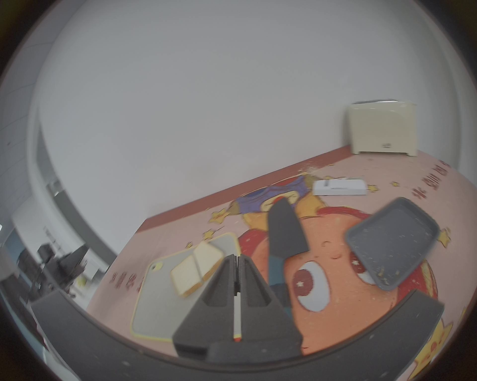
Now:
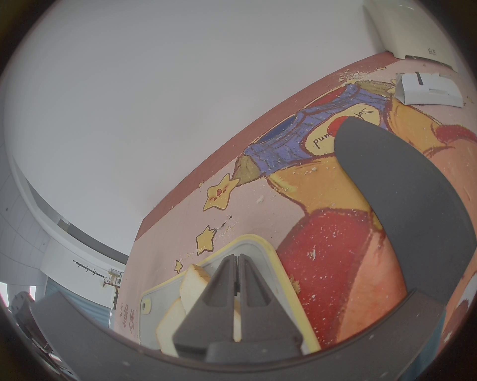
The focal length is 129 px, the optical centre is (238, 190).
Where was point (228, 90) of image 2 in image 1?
[238, 161]
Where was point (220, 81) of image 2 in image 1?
[235, 155]
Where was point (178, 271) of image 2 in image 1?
[189, 247]
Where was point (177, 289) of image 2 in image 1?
[188, 253]
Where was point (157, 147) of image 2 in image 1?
[185, 175]
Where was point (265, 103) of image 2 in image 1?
[256, 173]
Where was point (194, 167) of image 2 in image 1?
[203, 196]
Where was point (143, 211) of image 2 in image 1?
[150, 212]
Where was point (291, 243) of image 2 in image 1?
[242, 236]
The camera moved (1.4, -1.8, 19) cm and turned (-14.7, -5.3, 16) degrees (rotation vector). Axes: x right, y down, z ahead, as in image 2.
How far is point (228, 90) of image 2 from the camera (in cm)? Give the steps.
Same point in image 1: (238, 161)
Lens distortion: too large to triangulate
Depth: about 20.9 cm
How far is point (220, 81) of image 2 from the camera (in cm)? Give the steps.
Same point in image 1: (235, 155)
Lens distortion: too large to triangulate
Depth: about 19.7 cm
